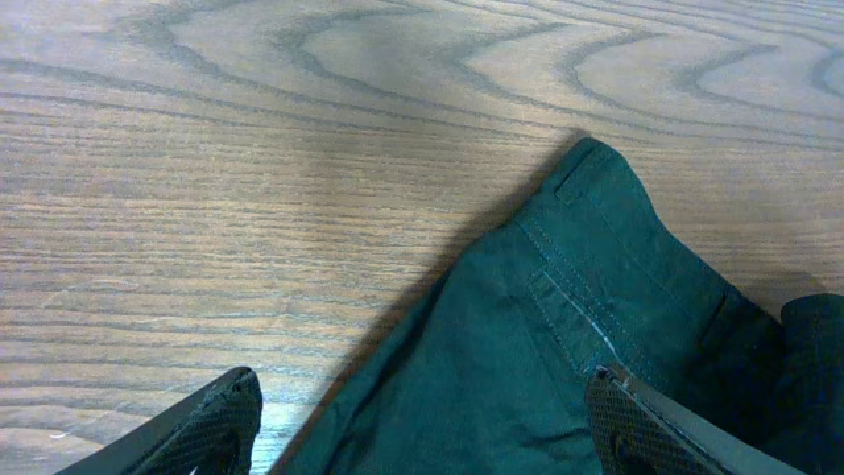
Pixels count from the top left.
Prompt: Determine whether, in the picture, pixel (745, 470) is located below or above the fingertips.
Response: below

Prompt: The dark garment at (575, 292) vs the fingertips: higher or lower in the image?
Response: higher

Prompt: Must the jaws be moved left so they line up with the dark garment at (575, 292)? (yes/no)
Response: no

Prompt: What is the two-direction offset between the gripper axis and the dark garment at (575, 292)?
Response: 10.1 centimetres right, 8.6 centimetres down

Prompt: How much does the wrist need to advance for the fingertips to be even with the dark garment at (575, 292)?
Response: ~17.0 centimetres

